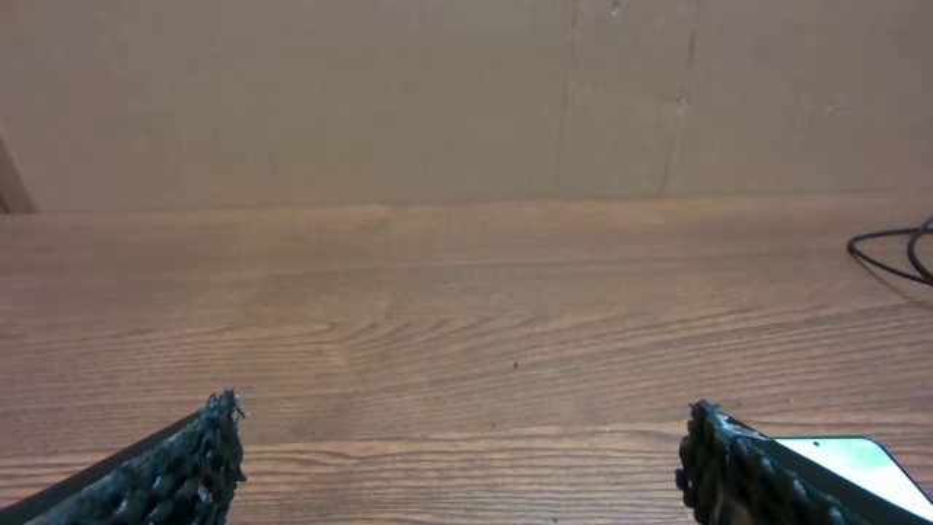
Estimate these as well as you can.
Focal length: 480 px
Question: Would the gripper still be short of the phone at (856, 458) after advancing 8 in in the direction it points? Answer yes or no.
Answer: no

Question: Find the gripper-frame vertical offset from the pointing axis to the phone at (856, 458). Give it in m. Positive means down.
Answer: 0.150

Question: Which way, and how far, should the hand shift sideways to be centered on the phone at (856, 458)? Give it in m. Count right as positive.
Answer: 0.227

